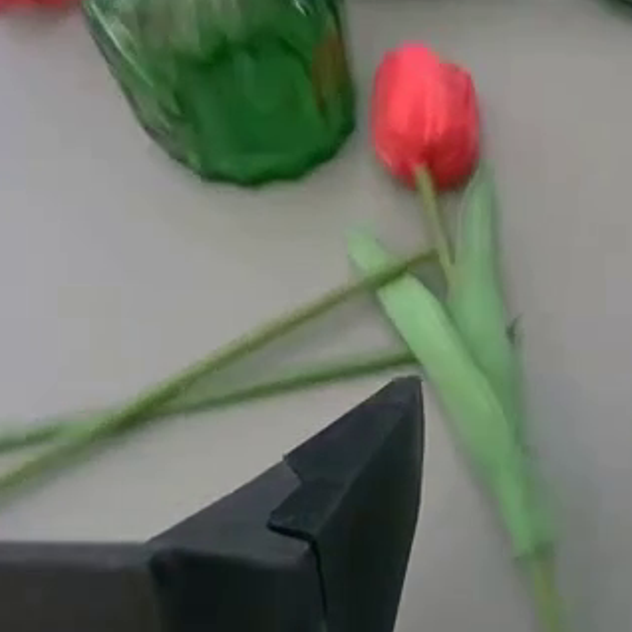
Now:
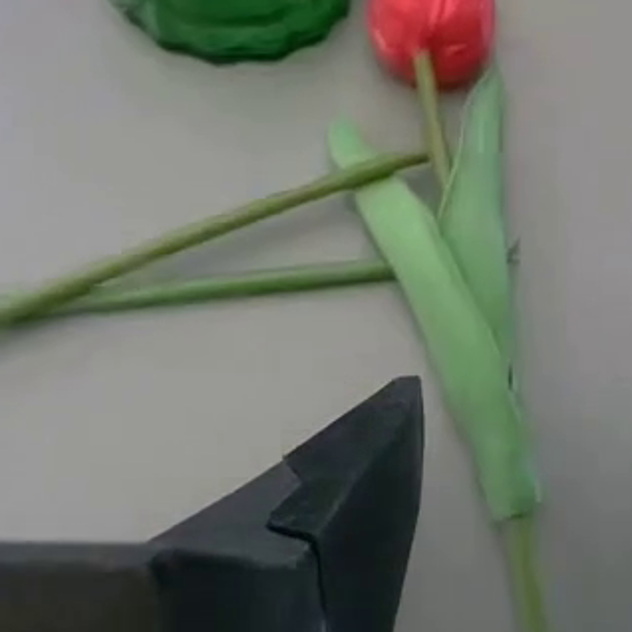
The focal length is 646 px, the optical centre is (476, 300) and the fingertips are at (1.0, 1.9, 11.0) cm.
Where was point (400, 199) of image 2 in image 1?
[413, 291]
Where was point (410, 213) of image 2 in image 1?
[422, 302]
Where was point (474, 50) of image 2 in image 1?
[465, 157]
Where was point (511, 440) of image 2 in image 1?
[525, 487]
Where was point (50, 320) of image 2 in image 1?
[146, 424]
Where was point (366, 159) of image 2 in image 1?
[383, 261]
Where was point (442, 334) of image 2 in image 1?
[457, 401]
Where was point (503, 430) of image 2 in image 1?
[517, 479]
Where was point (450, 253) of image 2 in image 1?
[458, 333]
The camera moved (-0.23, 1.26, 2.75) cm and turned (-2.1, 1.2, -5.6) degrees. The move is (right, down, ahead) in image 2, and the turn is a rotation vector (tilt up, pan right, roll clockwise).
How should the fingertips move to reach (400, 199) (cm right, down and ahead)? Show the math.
In image 1: (413, 291)
Lens distortion: small
With the camera's turn undone = (413, 291) rotated by (2.1, -1.2, 5.6) degrees = (402, 260)
Disparity in y = 260 - 199 = 61 px
Pixels from centre = 260 - 300 = -40 px
Depth = (focal length * move down - pixels from centre * move ahead) / disparity = (646 * 1.26 - (-40) * 2.75) / 61 = (813.96 - (-110)) / 61 = 923.96 / 61 = 15.1 cm
Right of the camera = (x - centre x) * depth / focal length = (400 - 476) * 15.1 / 646 = -1.8 cm
Down from the camera = (y - centre y) * depth / focal length = (199 - 300) * 15.1 / 646 = -2.4 cm
Offset = (right, down, depth) - fingertips = (-1.8, -2.4, 15.1) - (1.0, 1.9, 11.0) = (-2.8, -4.3, 4.1) cm
Between the fingers? no
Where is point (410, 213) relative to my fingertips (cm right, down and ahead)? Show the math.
In image 1: (422, 302)
Lens distortion: small
With the camera's turn undone = (422, 302) rotated by (2.1, -1.2, 5.6) degrees = (410, 272)
Disparity in y = 272 - 213 = 59 px
Pixels from centre = 272 - 300 = -28 px
Depth = (focal length * move down - pixels from centre * move ahead) / disparity = (646 * 1.26 - (-28) * 2.75) / 59 = (813.96 - (-77)) / 59 = 890.96 / 59 = 15.1 cm
Right of the camera = (x - centre x) * depth / focal length = (410 - 476) * 15.1 / 646 = -1.5 cm
Down from the camera = (y - centre y) * depth / focal length = (213 - 300) * 15.1 / 646 = -2.0 cm
Offset = (right, down, depth) - fingertips = (-1.5, -2.0, 15.1) - (1.0, 1.9, 11.0) = (-2.5, -3.9, 4.1) cm
Between the fingers? no
